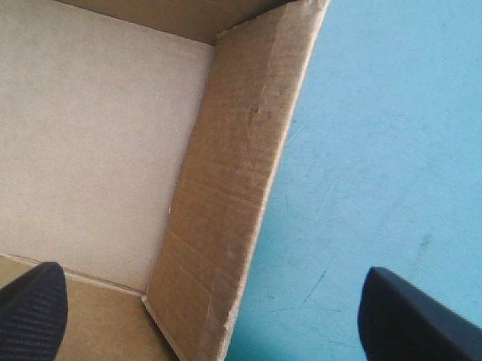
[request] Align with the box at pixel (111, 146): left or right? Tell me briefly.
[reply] Left, that's it.
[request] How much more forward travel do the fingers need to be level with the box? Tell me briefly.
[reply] Estimated 17.9 centimetres.
